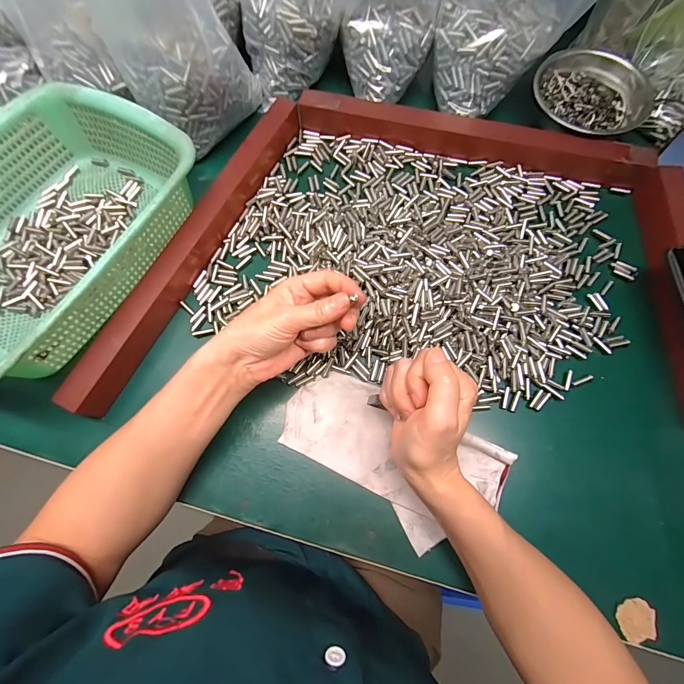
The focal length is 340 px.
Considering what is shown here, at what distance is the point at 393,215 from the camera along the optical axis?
1.227 ft

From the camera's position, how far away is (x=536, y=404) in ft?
1.04

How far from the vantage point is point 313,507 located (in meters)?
0.29

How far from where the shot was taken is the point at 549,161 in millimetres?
383

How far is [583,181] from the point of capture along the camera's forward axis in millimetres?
394

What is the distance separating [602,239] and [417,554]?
37.5 centimetres

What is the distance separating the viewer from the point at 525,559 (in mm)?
231

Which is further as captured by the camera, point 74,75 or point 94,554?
point 74,75

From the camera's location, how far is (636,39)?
387mm

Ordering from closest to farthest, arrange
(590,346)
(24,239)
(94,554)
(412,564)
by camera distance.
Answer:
(94,554)
(412,564)
(590,346)
(24,239)

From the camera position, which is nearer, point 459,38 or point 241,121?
point 459,38

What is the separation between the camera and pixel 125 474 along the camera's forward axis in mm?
249

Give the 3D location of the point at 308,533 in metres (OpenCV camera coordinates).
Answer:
(-0.028, 0.163, 0.288)

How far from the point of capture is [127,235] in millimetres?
290

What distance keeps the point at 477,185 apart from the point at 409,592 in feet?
1.63

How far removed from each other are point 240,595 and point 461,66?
522 mm

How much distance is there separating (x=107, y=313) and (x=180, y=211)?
0.413 feet

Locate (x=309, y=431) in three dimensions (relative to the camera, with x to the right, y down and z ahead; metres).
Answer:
(-0.030, 0.083, 0.314)

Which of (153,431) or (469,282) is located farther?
(469,282)

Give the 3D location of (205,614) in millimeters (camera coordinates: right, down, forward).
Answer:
(-70, 139, 173)

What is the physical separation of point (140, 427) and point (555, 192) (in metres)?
0.48

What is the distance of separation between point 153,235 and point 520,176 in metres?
0.41

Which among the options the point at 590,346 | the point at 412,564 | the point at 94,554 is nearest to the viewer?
the point at 94,554
